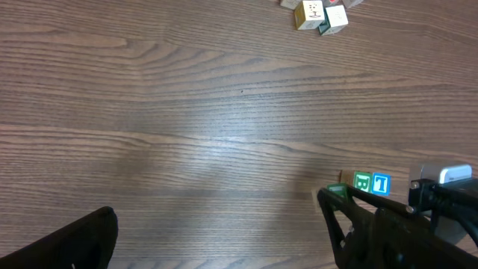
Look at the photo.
What forward advance puts the fingertips level with the blue-printed block at x=382, y=179, in centimetres? Return JSON.
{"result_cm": 21.3}
Is the green block at x=362, y=178 inside 10 cm of the manipulator's finger tips? Return JSON.
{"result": false}
If the hand keeps moving straight where it points, how far until the fingertips are level with the whitish block at x=309, y=10, in centimetres? Return JSON.
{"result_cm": 31.5}
Estimate the sideways and vertical offset of the whitish block at x=309, y=10 from the gripper's line of sight. I need it in centimetres. Return JSON. Positive means left and up.
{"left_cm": -9.9, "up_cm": 8.0}
